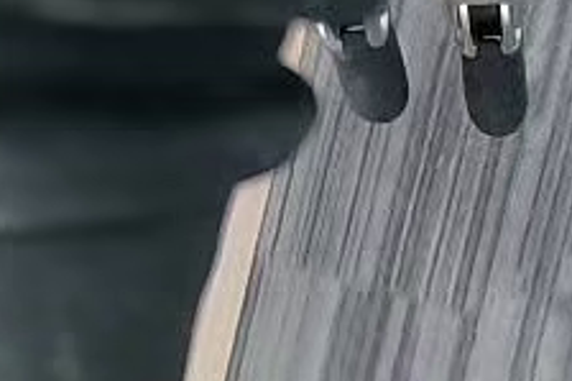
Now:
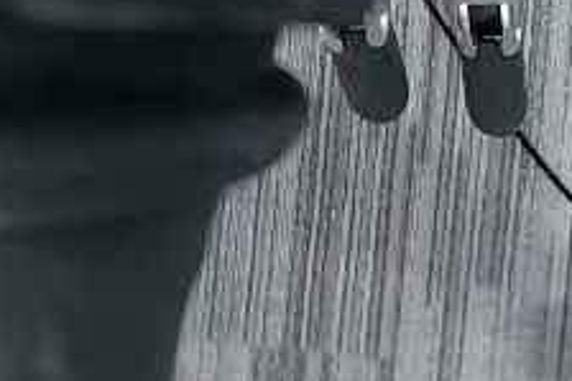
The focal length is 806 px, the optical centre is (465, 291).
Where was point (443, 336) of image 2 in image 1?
[530, 298]
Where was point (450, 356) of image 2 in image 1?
[534, 319]
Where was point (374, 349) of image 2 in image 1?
[460, 301]
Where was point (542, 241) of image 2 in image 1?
out of view
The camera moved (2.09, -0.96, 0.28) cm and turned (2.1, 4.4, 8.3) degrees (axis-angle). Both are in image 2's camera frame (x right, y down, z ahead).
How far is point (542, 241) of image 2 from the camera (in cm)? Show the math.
In image 1: out of view, so can't triangulate
Depth by eye: about 60.9 cm
